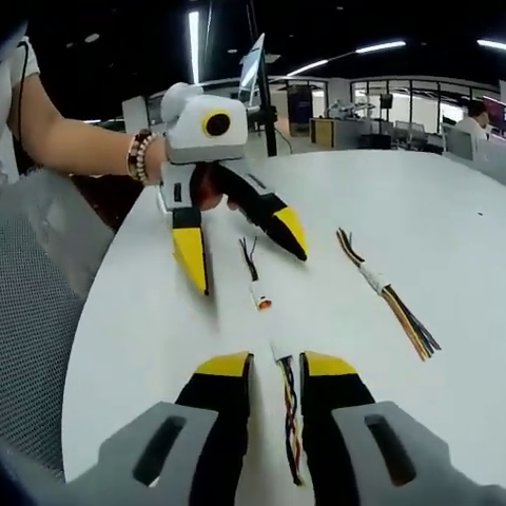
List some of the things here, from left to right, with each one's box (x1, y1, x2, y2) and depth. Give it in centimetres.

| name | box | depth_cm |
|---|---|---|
| beaded bracelet | [126, 129, 156, 184] | 20.5 |
| wire connector cable | [239, 237, 272, 310] | 16.4 |
| wire connector cable | [276, 355, 305, 486] | 8.2 |
| wire connector cable | [336, 229, 441, 361] | 11.7 |
| computer monitor | [380, 94, 393, 111] | 327.6 |
| gray mesh chair | [392, 120, 409, 145] | 405.7 |

